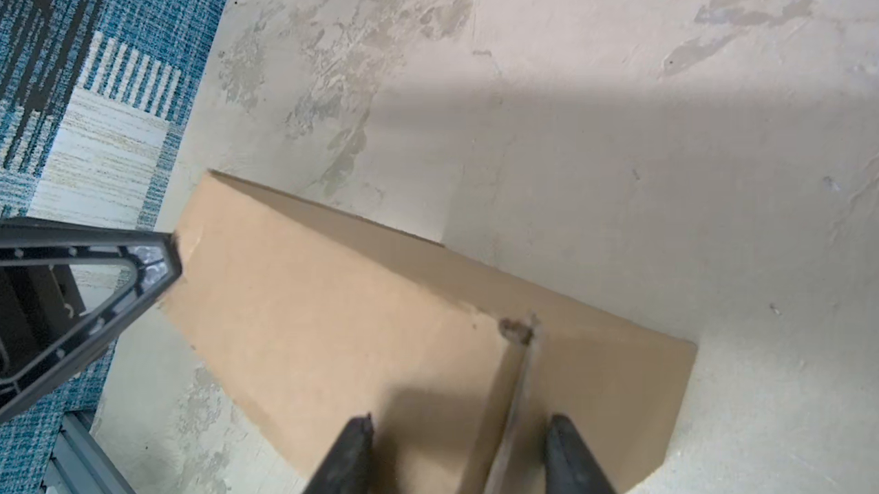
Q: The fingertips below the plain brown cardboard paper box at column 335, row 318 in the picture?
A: Yes.
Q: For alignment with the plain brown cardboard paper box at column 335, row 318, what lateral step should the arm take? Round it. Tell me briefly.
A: 3 centimetres to the left, approximately.
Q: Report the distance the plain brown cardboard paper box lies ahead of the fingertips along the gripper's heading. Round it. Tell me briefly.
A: Roughly 3 centimetres.
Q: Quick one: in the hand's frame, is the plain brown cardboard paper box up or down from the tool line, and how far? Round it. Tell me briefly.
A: Go 1 centimetre up.
